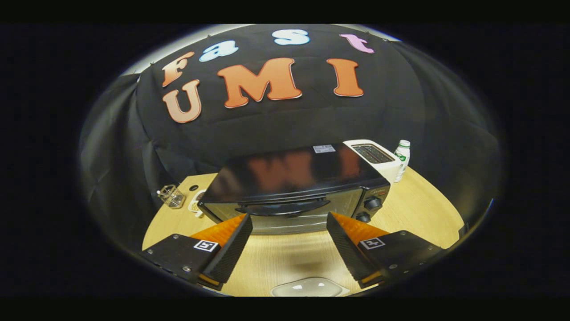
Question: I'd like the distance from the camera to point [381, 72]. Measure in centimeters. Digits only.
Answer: 53.7

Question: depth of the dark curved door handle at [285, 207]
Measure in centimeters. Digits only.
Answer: 22.9

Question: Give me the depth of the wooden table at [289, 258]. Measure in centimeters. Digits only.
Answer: 28.4

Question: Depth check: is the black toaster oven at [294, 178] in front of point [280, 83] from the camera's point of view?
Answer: yep

